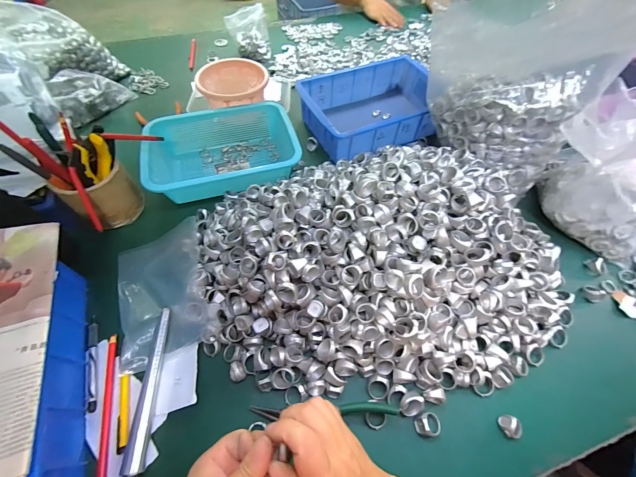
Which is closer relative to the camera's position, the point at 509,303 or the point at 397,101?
the point at 509,303

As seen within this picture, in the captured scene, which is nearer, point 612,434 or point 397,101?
point 612,434

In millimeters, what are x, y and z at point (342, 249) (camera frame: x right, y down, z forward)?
(33, 15, 378)

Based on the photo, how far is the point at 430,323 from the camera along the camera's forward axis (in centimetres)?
34.8

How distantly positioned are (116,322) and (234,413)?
0.678 feet

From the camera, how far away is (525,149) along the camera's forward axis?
17.72 inches

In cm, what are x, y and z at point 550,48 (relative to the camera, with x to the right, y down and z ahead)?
(53.9, -44.1, 64.9)

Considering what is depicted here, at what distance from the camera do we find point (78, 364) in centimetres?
35.5

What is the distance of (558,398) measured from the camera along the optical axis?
0.355 m

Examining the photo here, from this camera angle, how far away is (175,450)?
33.9cm

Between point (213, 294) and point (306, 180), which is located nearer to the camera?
point (213, 294)

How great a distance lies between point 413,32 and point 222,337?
1.007 meters

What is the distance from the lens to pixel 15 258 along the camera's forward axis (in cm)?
32.2

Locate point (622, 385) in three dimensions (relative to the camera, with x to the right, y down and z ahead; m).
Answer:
(0.395, 0.191, 0.364)

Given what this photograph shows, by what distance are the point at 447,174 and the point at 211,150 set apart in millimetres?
456

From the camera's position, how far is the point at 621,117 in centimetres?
43.6

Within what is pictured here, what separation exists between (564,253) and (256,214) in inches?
20.27

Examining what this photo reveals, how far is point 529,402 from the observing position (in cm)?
34.9

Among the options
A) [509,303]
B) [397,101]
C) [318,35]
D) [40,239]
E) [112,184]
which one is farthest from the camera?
[318,35]

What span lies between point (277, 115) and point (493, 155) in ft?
1.321

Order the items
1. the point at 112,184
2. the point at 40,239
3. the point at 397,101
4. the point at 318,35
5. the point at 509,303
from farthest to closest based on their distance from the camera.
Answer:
the point at 318,35 → the point at 397,101 → the point at 112,184 → the point at 509,303 → the point at 40,239

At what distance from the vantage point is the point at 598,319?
41.1 cm

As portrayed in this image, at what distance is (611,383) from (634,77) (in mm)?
757
